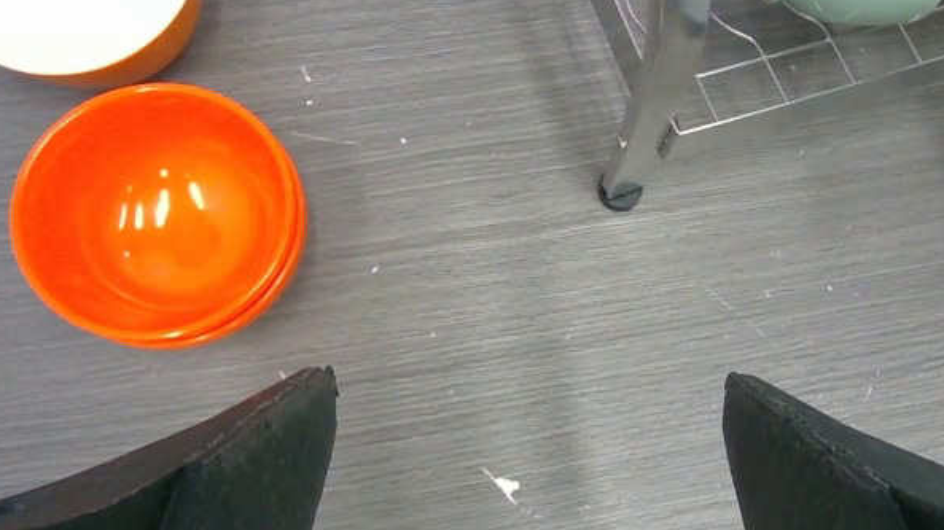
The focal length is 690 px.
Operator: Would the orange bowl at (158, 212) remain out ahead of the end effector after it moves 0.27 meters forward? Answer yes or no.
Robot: no
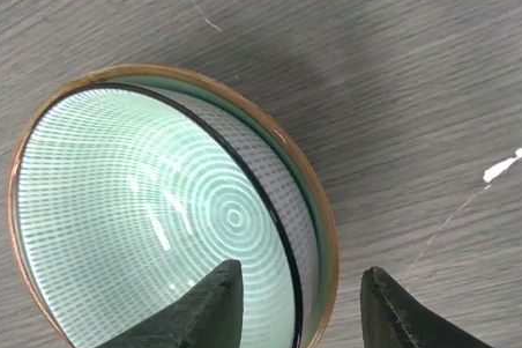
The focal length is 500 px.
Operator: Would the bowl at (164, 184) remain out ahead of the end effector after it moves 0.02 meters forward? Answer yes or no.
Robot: yes
